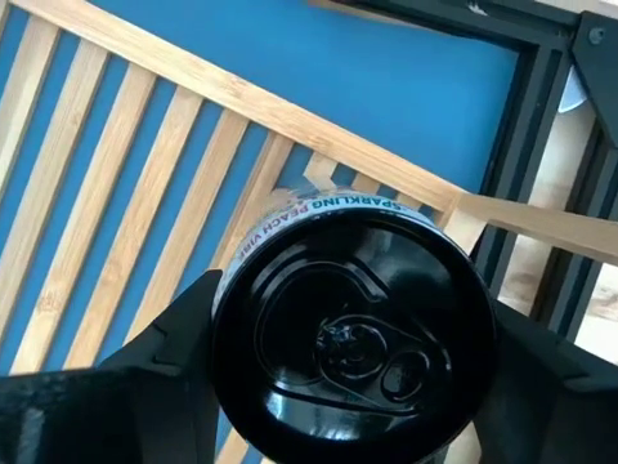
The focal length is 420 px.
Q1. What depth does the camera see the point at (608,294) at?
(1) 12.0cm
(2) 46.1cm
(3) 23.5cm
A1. (3) 23.5cm

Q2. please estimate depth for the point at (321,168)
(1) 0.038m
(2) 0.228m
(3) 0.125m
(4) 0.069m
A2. (2) 0.228m

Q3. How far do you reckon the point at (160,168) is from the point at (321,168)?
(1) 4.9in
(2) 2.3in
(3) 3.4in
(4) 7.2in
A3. (3) 3.4in

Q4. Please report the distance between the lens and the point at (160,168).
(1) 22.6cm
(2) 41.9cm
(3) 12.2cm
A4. (1) 22.6cm

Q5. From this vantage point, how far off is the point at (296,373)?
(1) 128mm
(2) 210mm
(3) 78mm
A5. (3) 78mm

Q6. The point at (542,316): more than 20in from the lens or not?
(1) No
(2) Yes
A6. (1) No

